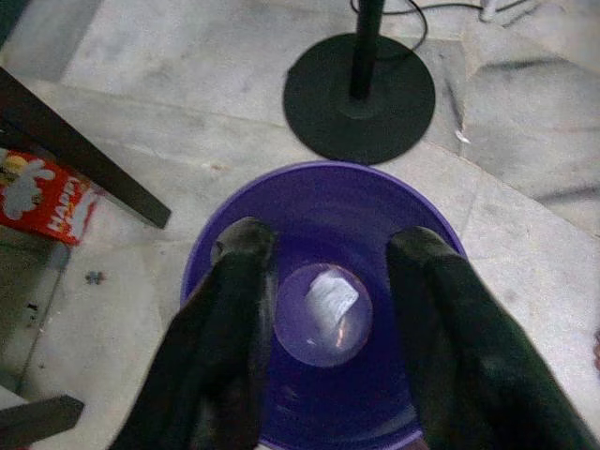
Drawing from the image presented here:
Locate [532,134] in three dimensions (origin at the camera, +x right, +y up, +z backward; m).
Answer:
(0.435, 0.167, -0.710)

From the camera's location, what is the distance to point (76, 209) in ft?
2.16

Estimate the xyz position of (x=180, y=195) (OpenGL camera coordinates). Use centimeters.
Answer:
(-21.9, 5.2, -70.9)

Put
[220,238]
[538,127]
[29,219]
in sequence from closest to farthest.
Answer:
[220,238] < [29,219] < [538,127]

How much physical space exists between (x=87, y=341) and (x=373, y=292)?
1.597 feet

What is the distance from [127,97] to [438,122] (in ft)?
2.03

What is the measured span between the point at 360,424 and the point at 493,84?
67.1 centimetres

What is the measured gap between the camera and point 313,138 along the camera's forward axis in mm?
709

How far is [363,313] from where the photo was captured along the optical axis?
24.45 inches

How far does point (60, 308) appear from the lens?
2.190 ft

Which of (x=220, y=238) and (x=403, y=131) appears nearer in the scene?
(x=220, y=238)

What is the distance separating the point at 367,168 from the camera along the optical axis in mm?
388

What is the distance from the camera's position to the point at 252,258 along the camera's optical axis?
7.7 centimetres

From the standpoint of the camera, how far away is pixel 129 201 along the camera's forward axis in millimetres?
574

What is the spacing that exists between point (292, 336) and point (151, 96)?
0.55 metres

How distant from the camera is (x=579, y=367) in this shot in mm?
605

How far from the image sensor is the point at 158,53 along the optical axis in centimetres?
79.8

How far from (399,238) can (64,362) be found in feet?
2.37

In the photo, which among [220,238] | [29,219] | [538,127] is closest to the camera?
[220,238]

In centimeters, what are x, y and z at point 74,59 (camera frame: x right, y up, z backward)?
(-47.8, 35.1, -81.5)

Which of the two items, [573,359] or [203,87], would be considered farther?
[203,87]

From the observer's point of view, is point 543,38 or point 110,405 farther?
point 543,38

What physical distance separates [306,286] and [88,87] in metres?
0.61
